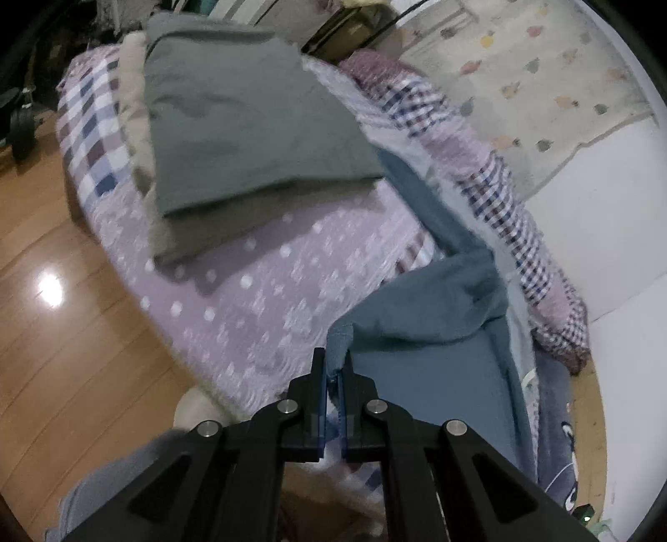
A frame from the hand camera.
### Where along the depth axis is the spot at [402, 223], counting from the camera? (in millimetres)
Looks like 354 millimetres.

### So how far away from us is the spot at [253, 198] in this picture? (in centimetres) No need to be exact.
20 centimetres.

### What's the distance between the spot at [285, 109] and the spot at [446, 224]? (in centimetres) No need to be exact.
Around 36 centimetres, point to point.

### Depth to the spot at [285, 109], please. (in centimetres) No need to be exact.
It's roughly 22 centimetres from the lens.

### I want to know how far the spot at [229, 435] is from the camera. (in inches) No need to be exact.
I'd estimate 3 inches.

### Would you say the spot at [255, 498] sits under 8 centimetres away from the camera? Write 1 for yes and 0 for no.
1

